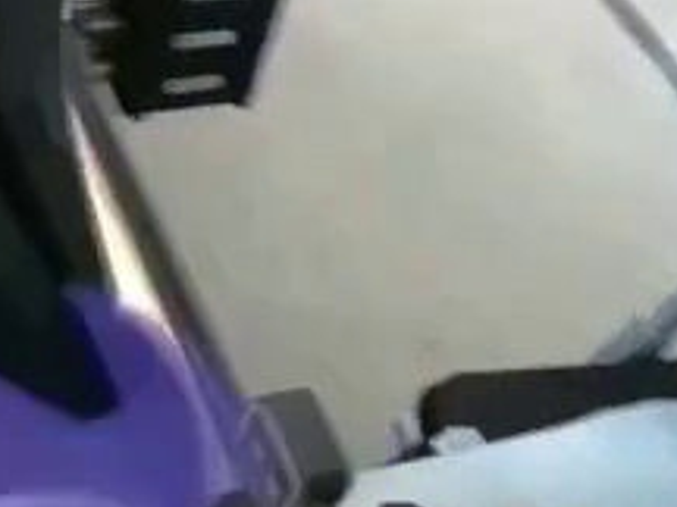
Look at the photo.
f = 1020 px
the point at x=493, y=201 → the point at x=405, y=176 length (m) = 0.16
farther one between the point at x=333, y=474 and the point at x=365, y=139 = point at x=365, y=139
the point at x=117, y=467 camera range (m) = 0.17
